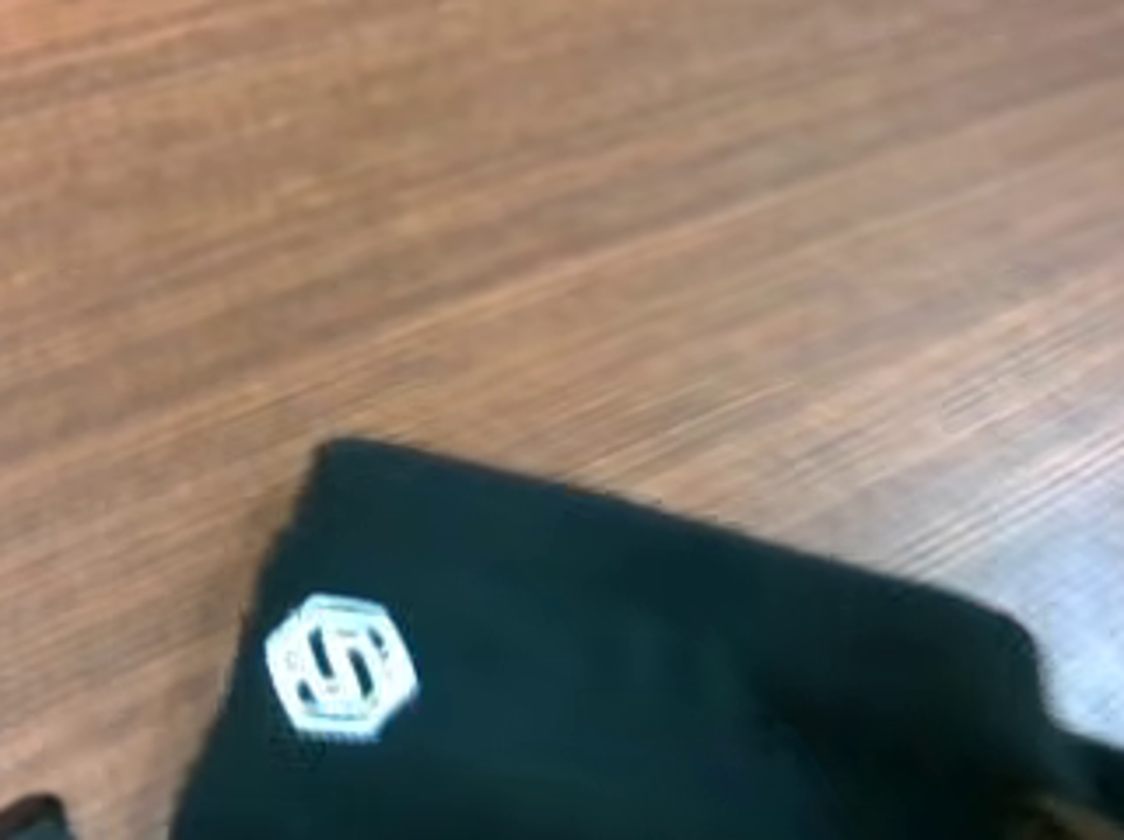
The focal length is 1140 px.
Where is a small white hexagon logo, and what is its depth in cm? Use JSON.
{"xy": [348, 670], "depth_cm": 15.6}
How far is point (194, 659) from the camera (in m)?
0.16
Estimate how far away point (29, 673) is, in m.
0.16
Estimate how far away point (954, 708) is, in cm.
16.5
